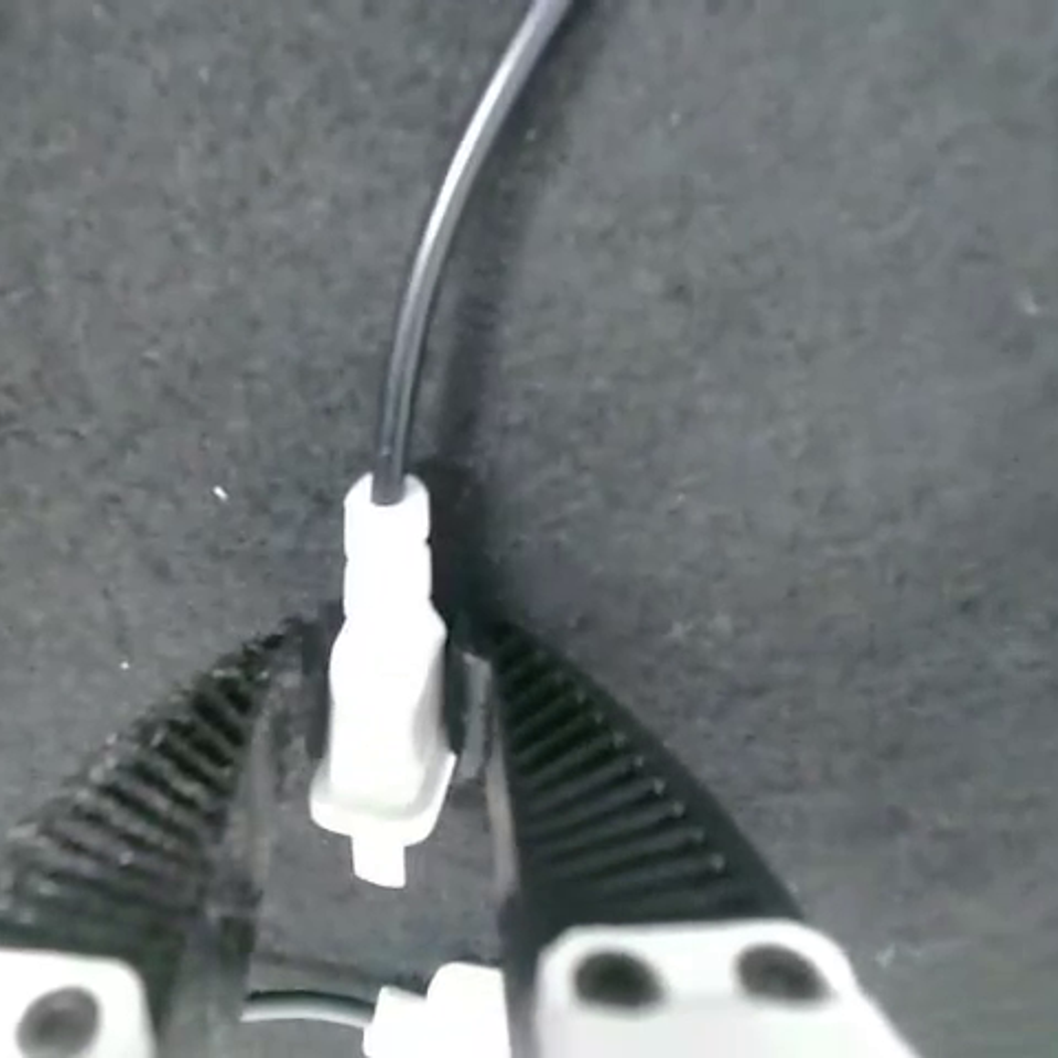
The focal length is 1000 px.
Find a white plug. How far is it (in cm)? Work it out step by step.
Pixel: (389, 765)
Edge pixels: (328, 674), (442, 688)
Size in the image = sqrt((442 - 328)**2 + (688 - 674)**2) = 115 px
Actual size ~ 1.3 cm
Distance from the camera = focal length * actual size / size in the image = 1000 * 1.3 / 115 = 11.3 cm
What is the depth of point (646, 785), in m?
0.10
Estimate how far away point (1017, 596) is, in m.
0.11
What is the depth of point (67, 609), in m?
0.12
